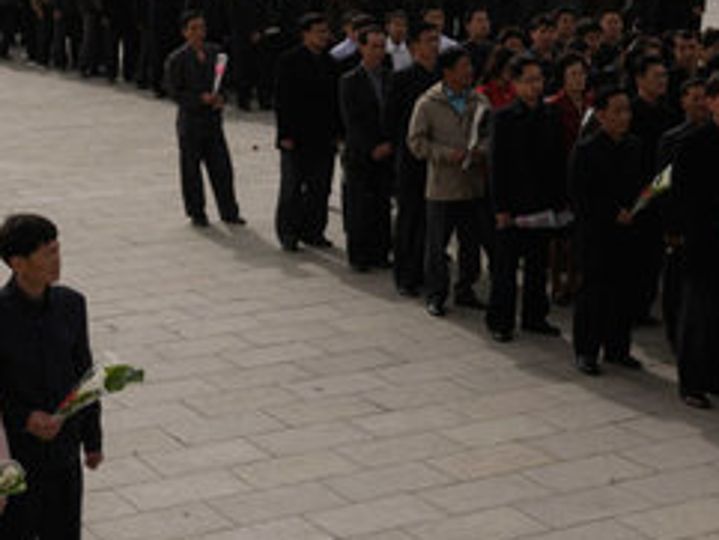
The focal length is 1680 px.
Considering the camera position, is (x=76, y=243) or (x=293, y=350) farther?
(x=76, y=243)

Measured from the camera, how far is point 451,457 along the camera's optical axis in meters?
8.47

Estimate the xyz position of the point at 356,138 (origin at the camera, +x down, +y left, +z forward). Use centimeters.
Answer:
(-93, 2, 1192)

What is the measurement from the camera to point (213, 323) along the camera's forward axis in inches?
420

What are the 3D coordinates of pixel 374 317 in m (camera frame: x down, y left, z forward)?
(0.31, -0.10, 10.99)

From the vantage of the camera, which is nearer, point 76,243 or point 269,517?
point 269,517

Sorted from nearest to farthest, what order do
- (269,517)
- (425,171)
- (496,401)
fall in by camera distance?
(269,517) < (496,401) < (425,171)

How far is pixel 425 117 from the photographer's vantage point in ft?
35.4

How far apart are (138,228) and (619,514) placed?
6.39 m

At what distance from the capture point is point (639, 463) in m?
8.46

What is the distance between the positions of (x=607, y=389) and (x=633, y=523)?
205 cm

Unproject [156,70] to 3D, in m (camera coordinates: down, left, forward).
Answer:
(-2.43, 2.46, 20.27)

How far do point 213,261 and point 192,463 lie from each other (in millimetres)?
4173

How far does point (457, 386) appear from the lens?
31.6 ft

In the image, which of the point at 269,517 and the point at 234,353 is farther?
the point at 234,353

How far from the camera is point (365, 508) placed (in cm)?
776

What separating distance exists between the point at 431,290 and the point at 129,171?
5.17m

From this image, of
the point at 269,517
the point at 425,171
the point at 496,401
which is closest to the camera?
the point at 269,517

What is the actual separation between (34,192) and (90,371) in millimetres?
8784

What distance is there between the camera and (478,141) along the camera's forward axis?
1066 cm

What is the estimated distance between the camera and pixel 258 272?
1199 centimetres

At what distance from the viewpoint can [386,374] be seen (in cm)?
979

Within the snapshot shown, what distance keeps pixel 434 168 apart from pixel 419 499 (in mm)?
3446
